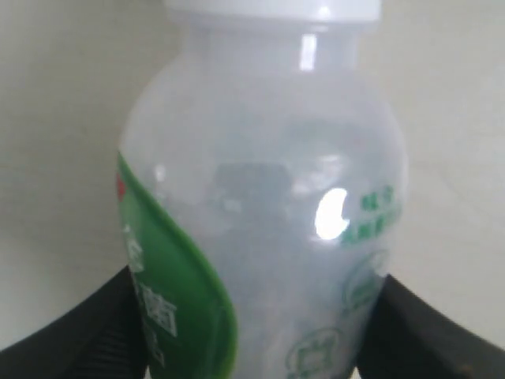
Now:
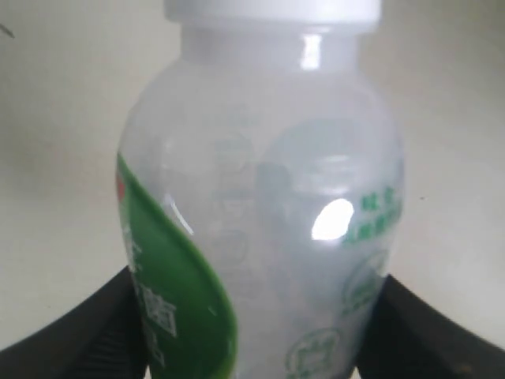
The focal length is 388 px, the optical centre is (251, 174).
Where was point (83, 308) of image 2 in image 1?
on the gripper
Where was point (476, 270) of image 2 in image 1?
out of view
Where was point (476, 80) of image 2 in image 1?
out of view
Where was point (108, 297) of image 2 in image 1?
on the gripper
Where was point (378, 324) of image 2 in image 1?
on the gripper
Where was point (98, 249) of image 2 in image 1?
hidden
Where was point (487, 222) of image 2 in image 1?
out of view
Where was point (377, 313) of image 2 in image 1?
on the gripper
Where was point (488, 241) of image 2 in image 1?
out of view
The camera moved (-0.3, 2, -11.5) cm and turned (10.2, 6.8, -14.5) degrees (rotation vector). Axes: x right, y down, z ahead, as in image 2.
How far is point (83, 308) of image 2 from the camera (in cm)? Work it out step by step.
Same point in image 1: it moves with the camera, so can't triangulate
Depth by eye ≈ 8.4 cm
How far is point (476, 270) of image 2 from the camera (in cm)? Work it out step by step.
Same point in image 1: out of view, so can't triangulate
Depth by eye ≈ 25.9 cm
